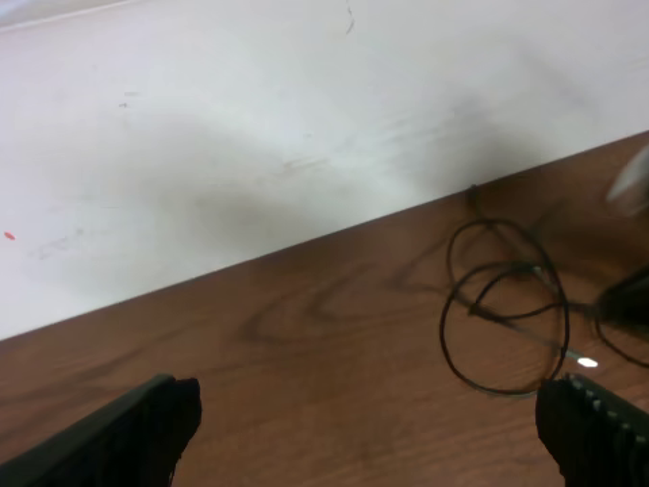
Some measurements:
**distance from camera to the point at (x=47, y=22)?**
31.8 centimetres.

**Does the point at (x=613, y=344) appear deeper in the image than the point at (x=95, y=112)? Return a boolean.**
True

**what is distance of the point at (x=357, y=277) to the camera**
57.9 centimetres.

